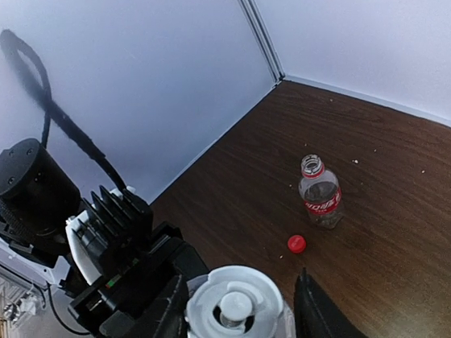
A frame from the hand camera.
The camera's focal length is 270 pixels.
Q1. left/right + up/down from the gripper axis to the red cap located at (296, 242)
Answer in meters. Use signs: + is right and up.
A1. (0.097, -0.241)

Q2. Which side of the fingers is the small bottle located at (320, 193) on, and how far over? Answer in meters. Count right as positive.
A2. 0.116

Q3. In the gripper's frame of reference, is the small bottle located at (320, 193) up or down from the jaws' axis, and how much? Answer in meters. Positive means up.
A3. -0.130

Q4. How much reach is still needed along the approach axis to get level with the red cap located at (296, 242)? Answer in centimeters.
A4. 26.9

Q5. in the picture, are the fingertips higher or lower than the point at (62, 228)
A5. lower

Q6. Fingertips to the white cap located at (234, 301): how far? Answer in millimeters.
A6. 24

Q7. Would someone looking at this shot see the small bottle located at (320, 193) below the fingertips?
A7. no

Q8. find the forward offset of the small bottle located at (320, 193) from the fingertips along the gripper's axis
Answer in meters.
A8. 0.254

